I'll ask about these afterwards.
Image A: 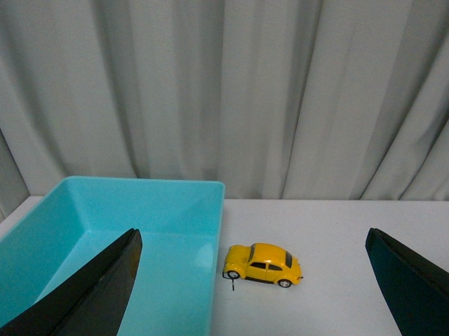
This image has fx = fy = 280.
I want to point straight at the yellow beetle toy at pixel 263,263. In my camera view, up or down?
down
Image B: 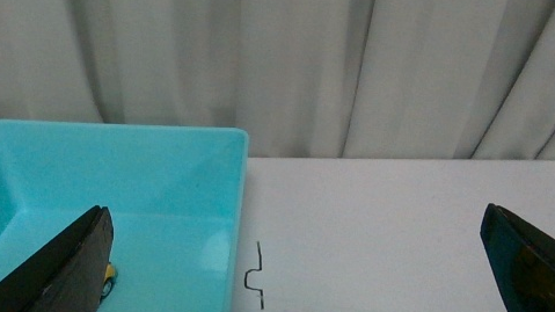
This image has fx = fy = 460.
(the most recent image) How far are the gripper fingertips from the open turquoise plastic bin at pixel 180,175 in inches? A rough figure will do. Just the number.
14
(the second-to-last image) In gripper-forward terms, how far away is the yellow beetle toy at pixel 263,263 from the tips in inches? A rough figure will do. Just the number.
7
